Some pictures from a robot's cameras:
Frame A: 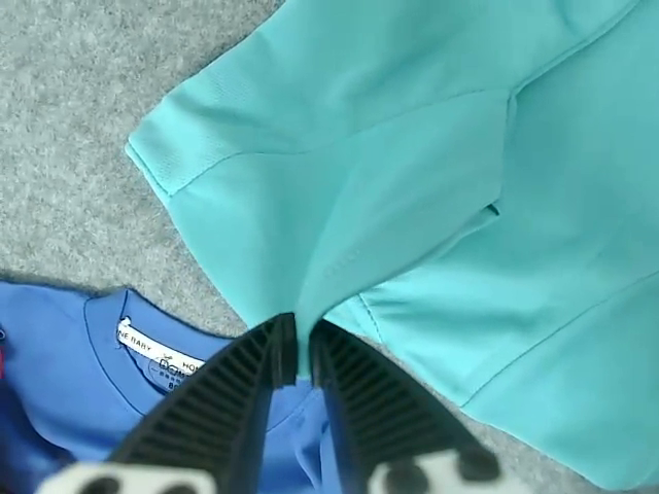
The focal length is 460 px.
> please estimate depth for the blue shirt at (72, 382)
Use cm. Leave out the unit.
26.7
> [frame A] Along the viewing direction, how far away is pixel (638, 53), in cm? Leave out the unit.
17.9
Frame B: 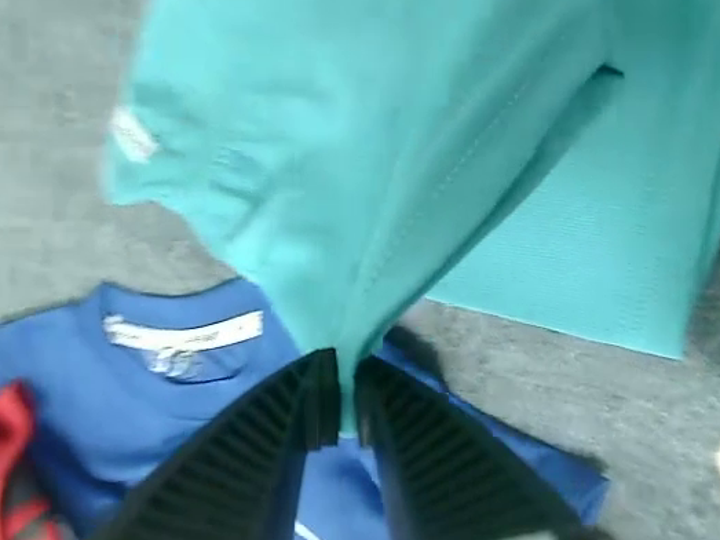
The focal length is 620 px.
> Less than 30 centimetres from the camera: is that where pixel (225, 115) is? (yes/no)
yes
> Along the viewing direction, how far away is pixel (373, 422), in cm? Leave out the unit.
11.6
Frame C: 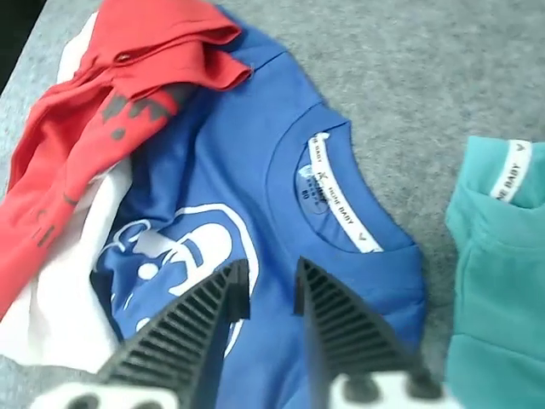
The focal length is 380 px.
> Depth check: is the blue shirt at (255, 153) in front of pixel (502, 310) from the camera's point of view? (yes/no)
no
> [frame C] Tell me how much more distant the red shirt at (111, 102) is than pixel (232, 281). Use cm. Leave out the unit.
14.4
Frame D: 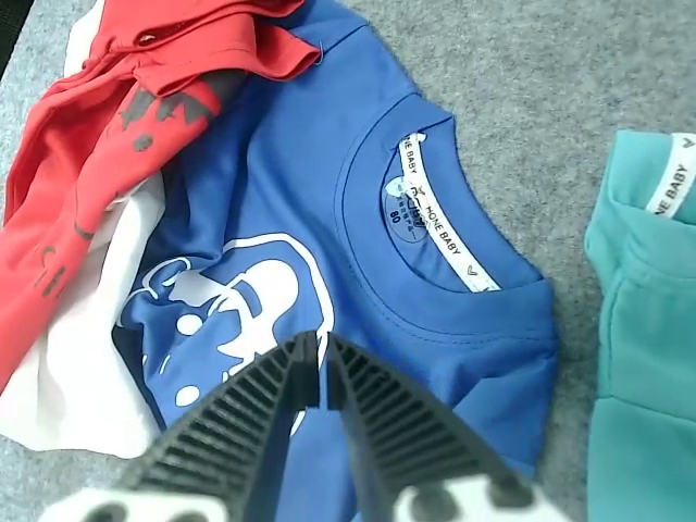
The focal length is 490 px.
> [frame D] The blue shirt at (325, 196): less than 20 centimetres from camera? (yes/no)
no
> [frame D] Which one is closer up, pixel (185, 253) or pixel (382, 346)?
pixel (382, 346)
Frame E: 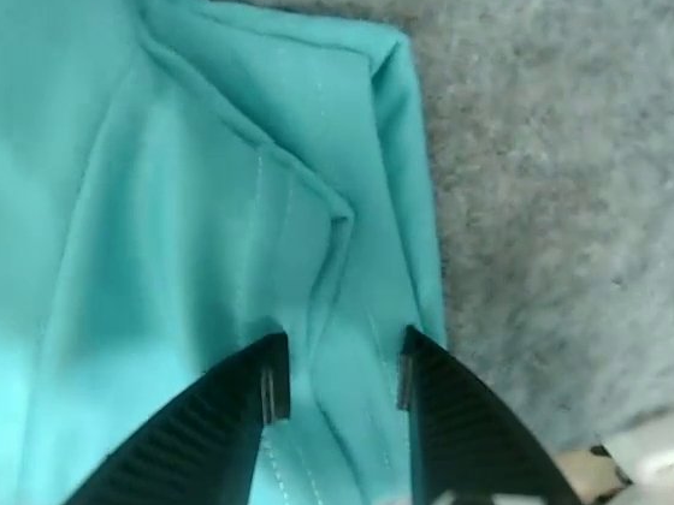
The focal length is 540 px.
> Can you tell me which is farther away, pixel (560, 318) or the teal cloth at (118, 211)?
pixel (560, 318)
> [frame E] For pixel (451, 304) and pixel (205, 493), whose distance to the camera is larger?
pixel (451, 304)
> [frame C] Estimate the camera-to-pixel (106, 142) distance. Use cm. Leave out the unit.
24.4
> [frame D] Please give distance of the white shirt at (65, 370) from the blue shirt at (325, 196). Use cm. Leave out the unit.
15.5
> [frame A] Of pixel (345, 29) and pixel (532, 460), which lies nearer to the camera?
pixel (345, 29)
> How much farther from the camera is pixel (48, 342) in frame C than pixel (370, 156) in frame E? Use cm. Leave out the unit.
15.3
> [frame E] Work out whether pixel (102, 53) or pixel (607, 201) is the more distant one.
pixel (607, 201)
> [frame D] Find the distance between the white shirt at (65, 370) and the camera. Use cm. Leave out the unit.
24.2
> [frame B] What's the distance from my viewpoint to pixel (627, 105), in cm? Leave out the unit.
18.3
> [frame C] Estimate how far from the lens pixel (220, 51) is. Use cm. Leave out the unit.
29.6
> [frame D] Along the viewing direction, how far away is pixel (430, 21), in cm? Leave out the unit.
26.7
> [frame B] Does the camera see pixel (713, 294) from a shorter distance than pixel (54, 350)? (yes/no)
yes
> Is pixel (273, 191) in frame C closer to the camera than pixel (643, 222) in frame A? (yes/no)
no
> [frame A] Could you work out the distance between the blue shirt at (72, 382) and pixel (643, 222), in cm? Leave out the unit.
29.7
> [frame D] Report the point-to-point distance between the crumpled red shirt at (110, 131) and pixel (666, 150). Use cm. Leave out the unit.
24.8
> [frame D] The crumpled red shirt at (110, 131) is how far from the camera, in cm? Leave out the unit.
25.0
